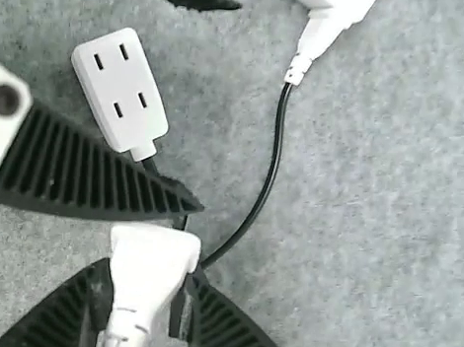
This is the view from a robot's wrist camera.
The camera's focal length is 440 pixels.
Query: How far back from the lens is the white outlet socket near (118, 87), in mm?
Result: 197 millimeters
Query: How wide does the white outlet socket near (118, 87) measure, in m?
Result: 0.031 meters
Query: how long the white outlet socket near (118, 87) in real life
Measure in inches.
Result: 2.2 inches
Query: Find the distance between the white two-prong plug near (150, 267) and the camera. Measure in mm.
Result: 115 millimeters
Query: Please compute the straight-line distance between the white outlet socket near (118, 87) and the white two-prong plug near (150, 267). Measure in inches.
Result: 4.3 inches
